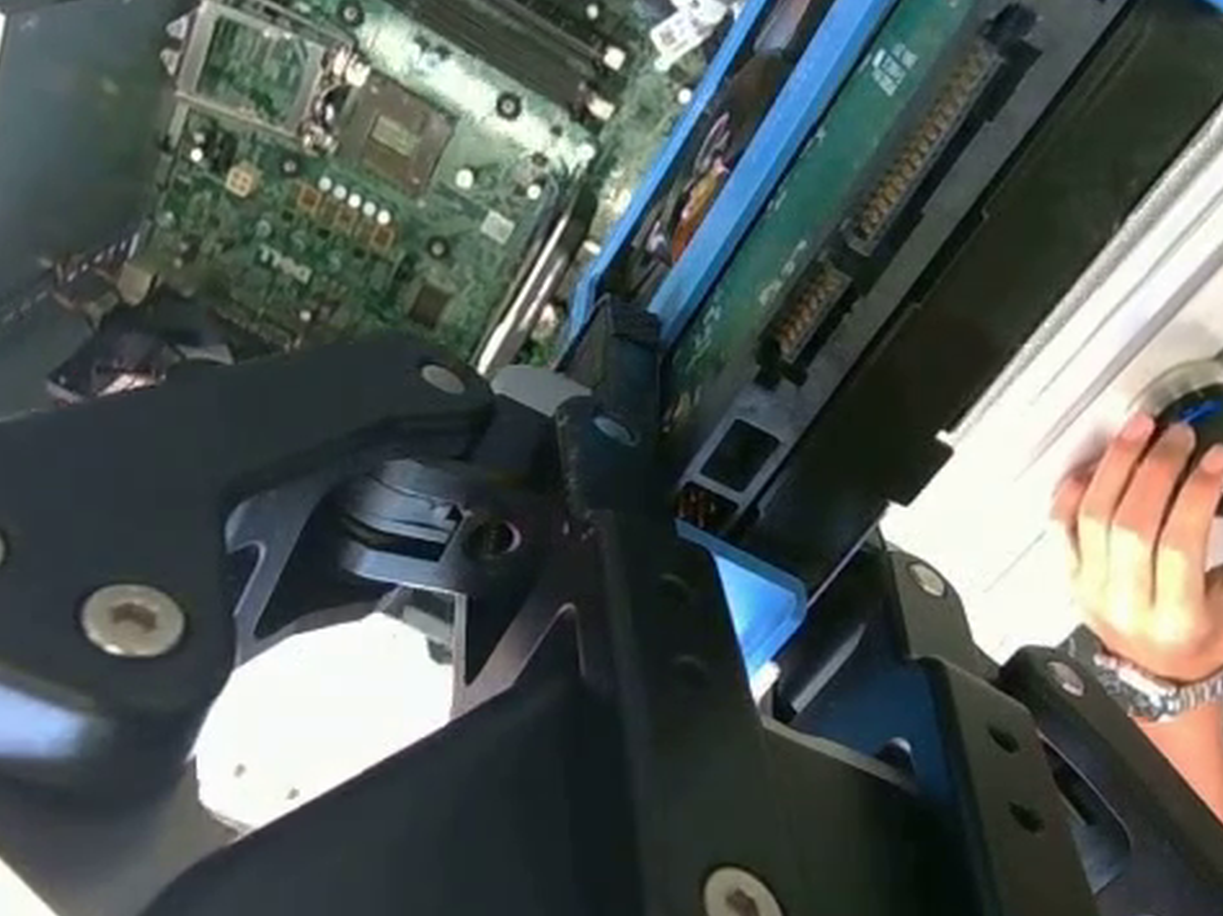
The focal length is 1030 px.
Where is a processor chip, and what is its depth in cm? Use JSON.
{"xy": [402, 133], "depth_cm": 45.6}
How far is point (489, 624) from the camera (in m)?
0.114
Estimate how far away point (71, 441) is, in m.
0.080
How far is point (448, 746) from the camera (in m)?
0.077
